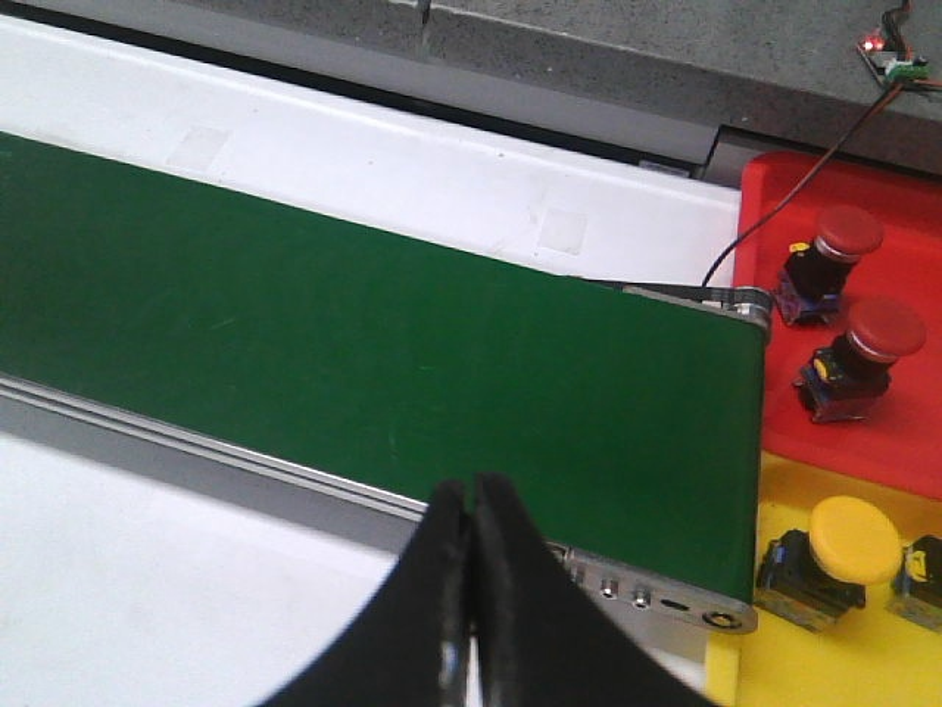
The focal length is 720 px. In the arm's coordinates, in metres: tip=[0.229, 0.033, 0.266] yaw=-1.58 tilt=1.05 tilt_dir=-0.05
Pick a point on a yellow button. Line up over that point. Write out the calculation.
Yellow button: at (855, 541)
Where the gripper would land: below the image
Error right in the image ≈ 0.169 m
Error up in the image ≈ 0.078 m
Image right, in the arm's axes = (cos(yaw), sin(yaw)) = (cos(-1.58), sin(-1.58)) = (-0.009, -1.000)
Image up, in the arm's axes = (-sin(yaw), cos(yaw)) = (1.000, -0.009)
Move = error right × image right + error up × image up = 0.169 × (-0.009, -1.000) + 0.078 × (1.000, -0.009) = (0.076, -0.170) m
Target = tip + move = (0.229, 0.033) + (0.076, -0.170) = (0.305, -0.137) m
Distance to move = √(0.076² + (-0.170)²) = 0.186 m
Lined up to begin with (within 0.02 m)? 0.186 ≥ 0.02, so no
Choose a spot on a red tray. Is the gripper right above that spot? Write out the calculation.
Red tray: at (894, 448)
Where the gripper would land: below the image
Error right in the image ≈ 0.257 m
Error up in the image ≈ 0.167 m
Image right, in the arm's axes = (cos(yaw), sin(yaw)) = (cos(-1.58), sin(-1.58)) = (-0.009, -1.000)
Image up, in the arm's axes = (-sin(yaw), cos(yaw)) = (1.000, -0.009)
Move = error right × image right + error up × image up = 0.257 × (-0.009, -1.000) + 0.167 × (1.000, -0.009) = (0.165, -0.259) m
Target = tip + move = (0.229, 0.033) + (0.165, -0.259) = (0.394, -0.226) m
Distance to move = √(0.165² + (-0.259)²) = 0.307 m
Lined up (within 0.02 m)? 0.307 ≥ 0.02, so no
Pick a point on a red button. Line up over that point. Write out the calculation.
Red button: at (848, 229)
Where the gripper would land: below the image
Error right in the image ≈ 0.228 m
Error up in the image ≈ 0.263 m
Image right, in the arm's axes = (cos(yaw), sin(yaw)) = (cos(-1.58), sin(-1.58)) = (-0.009, -1.000)
Image up, in the arm's axes = (-sin(yaw), cos(yaw)) = (1.000, -0.009)
Move = error right × image right + error up × image up = 0.228 × (-0.009, -1.000) + 0.263 × (1.000, -0.009) = (0.261, -0.230) m
Target = tip + move = (0.229, 0.033) + (0.261, -0.230) = (0.490, -0.197) m
Distance to move = √(0.261² + (-0.230)²) = 0.348 m
Lined up to begin with (within 0.02 m)? 0.348 ≥ 0.02, so no
